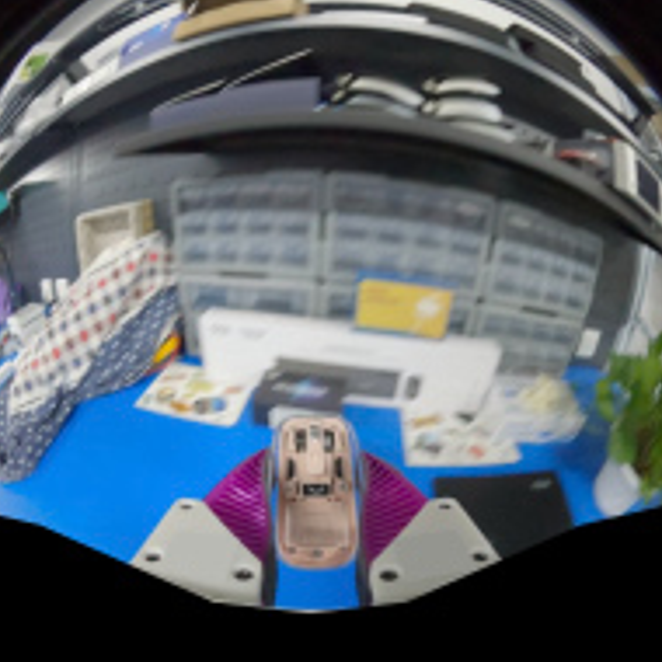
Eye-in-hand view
Camera distance of the spot at pixel (88, 214)? Round it. Answer: The image puts the spot at pixel (88, 214) at a depth of 58 cm.
So how far away from us is the spot at pixel (224, 221) in this picture? Round it. Answer: The image puts the spot at pixel (224, 221) at a depth of 50 cm.
Please estimate how far the spot at pixel (88, 214) lies from the spot at pixel (224, 221). Round it. Answer: Measured point to point, the spot at pixel (88, 214) and the spot at pixel (224, 221) are 48 cm apart.
From where this photo was taken, how far away is the spot at pixel (398, 402)? Round it. Answer: From the look of it, the spot at pixel (398, 402) is 54 cm from the camera.
Depth comparison between the spot at pixel (88, 405) and the spot at pixel (423, 151): which is farther? Answer: Between the spot at pixel (88, 405) and the spot at pixel (423, 151), the one lying at greater depth is the spot at pixel (423, 151).
Verify: the spot at pixel (151, 496) has smaller depth from the camera than the spot at pixel (318, 301). Answer: Yes.
